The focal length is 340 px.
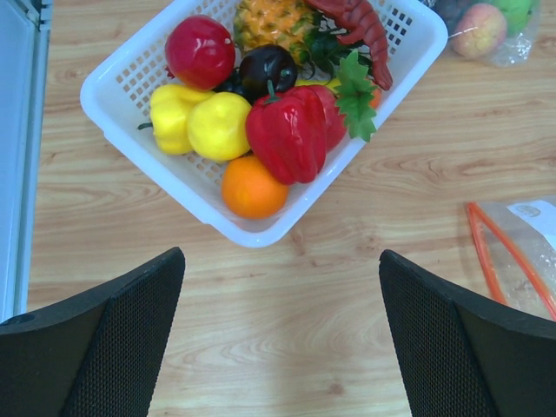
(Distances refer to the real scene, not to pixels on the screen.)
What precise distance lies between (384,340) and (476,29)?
1.382 feet

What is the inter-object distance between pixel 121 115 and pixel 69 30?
232 millimetres

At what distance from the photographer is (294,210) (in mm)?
319

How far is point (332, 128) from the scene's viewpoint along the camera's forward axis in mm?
374

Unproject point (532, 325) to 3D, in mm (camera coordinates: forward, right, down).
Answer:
(69, 51, 23)

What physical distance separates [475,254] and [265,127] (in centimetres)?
30.9

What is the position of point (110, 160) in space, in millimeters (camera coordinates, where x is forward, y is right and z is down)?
(437, -225, -66)

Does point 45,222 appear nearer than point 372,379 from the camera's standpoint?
No

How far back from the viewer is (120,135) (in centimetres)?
33.2

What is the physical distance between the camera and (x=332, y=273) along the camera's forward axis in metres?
0.410

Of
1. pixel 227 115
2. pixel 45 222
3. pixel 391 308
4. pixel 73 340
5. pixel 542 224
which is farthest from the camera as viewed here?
pixel 45 222

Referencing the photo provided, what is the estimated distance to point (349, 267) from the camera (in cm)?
41.2

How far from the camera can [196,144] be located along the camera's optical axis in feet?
1.147

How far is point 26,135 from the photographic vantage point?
1.515 feet

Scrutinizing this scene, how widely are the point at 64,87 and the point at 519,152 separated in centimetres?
63.3

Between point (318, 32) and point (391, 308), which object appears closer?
point (391, 308)

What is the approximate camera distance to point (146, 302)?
0.106m

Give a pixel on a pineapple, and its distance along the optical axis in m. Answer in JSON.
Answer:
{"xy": [269, 21], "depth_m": 0.381}
